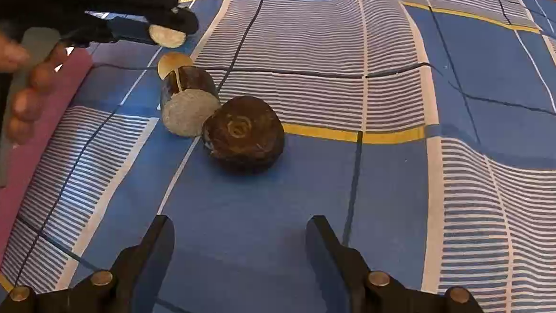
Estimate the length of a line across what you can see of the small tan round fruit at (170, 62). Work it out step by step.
True span ≈ 2.4 cm
Edges: (157, 69), (187, 55)
Span in the image = √((187 - 157)² + (69 - 55)²) = 33 px
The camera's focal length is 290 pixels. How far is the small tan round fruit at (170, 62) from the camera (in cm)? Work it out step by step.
Depth = focal length · true span / span in the image = 290 · 2.4 / 33 = 21.1 cm
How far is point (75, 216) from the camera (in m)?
0.154
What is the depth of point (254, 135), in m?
0.139
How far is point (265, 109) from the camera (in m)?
0.147
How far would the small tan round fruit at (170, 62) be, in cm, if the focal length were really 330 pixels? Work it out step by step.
Depth = focal length · true span / span in the image = 330 · 2.4 / 33 = 24.0 cm
